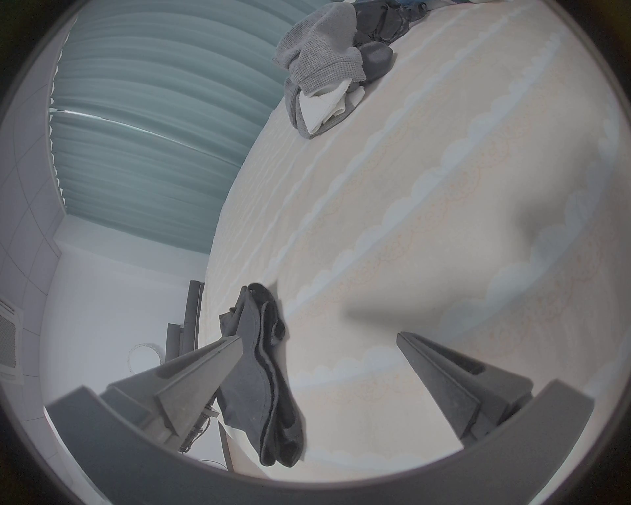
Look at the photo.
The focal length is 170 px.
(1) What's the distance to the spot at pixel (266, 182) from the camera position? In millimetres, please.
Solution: about 379 millimetres
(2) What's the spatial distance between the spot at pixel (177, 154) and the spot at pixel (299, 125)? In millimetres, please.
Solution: about 1617 millimetres
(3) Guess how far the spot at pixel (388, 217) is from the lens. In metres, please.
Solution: about 0.113 metres
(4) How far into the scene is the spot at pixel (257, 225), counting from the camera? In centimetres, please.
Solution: about 34.0 centimetres
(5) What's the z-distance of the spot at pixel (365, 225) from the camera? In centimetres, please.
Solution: about 12.8 centimetres
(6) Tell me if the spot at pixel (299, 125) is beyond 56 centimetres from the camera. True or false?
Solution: false
